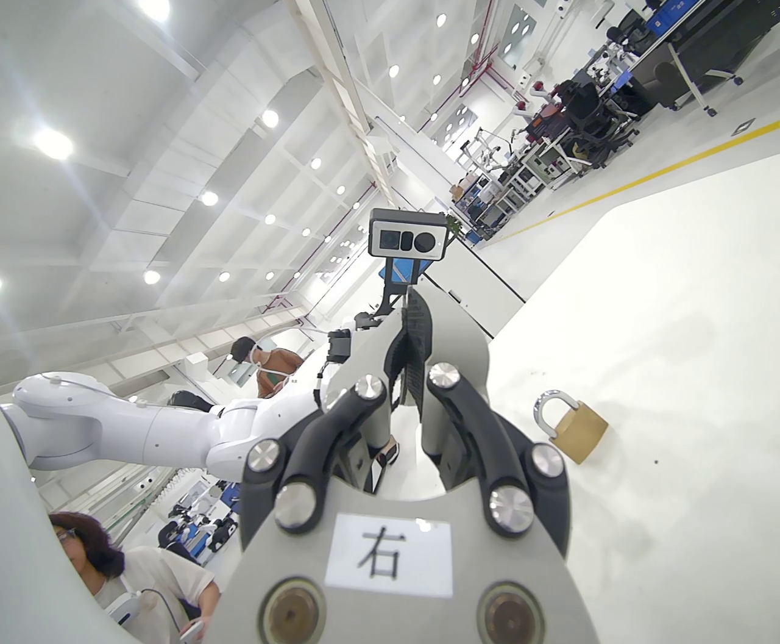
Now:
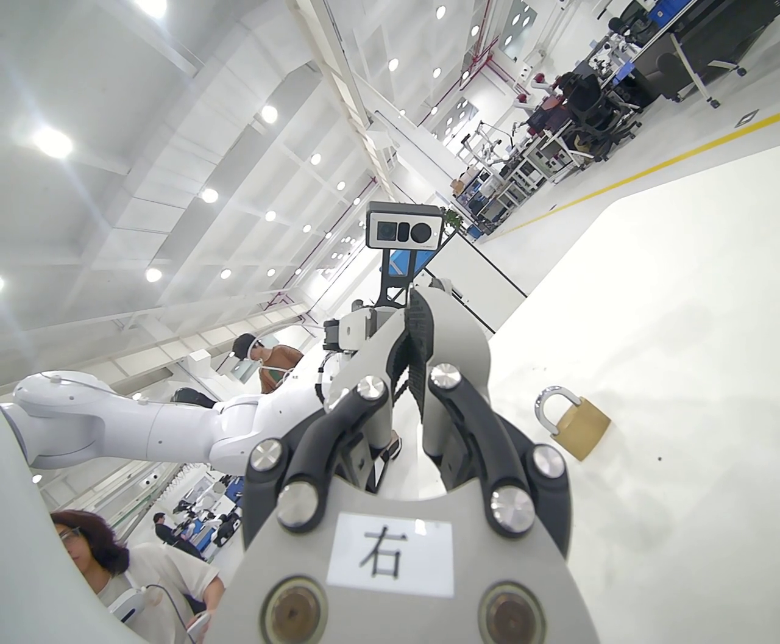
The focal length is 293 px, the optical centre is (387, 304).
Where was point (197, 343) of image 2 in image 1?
[194, 346]
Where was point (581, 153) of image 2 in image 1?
[579, 160]
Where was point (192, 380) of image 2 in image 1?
[188, 383]
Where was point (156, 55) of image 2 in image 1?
[158, 58]
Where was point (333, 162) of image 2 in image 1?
[333, 167]
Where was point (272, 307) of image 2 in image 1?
[270, 310]
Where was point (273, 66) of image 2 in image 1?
[275, 71]
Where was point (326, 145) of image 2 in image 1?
[326, 150]
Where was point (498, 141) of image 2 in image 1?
[497, 148]
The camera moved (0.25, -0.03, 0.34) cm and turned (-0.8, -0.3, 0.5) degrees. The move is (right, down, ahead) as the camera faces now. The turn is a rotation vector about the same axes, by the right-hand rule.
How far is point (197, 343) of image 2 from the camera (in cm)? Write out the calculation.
In image 1: (194, 346)
Lens distortion: small
Corrected for the turn = (194, 346) rotated by (0.8, 0.3, -0.5) degrees = (197, 343)
Disparity in x = 197 - 197 = 0 px, too small to triangulate
Depth by eye ≈ 499.1 cm
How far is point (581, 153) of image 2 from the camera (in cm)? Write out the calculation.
In image 1: (579, 160)
Lens distortion: small
Corrected for the turn = (579, 160) rotated by (0.8, 0.3, -0.5) degrees = (581, 153)
Disparity in x = 581 - 581 = 0 px, too small to triangulate
Depth by eye ≈ 377.7 cm
